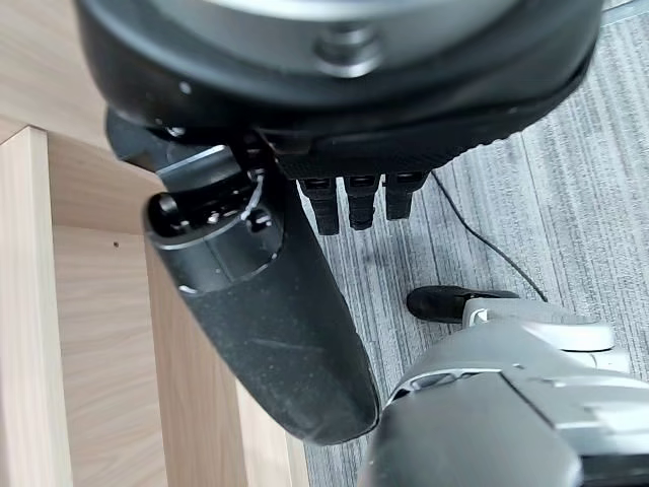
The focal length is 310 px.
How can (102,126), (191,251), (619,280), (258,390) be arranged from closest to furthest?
(191,251) → (258,390) → (102,126) → (619,280)

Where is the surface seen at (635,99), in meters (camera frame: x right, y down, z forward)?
(0.510, -0.251, 0.490)

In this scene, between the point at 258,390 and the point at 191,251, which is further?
the point at 258,390

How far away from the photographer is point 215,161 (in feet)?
0.203

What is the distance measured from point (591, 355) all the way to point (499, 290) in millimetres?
330

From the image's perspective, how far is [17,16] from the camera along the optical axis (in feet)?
0.714

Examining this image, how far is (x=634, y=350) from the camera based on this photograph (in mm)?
489

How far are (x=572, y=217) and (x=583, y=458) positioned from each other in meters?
0.578

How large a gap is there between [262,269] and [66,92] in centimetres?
35.2

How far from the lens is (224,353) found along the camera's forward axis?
0.075 metres

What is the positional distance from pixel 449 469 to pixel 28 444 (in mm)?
411

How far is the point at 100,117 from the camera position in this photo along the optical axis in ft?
1.064

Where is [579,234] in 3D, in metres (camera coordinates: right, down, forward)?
(0.436, -0.033, 0.520)

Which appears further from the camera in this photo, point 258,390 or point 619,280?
point 619,280

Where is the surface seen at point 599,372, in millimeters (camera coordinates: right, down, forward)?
(113, 48, 124)

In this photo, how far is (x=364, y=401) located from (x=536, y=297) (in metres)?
0.571

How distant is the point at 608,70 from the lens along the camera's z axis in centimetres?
50.7

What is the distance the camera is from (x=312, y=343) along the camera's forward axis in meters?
0.079

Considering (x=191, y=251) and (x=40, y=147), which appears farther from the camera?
(x=40, y=147)

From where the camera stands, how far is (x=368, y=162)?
7.0 centimetres

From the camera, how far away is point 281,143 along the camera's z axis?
0.061 metres

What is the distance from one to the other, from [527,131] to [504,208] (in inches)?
5.61

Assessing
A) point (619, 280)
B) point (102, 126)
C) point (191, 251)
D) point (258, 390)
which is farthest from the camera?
point (619, 280)
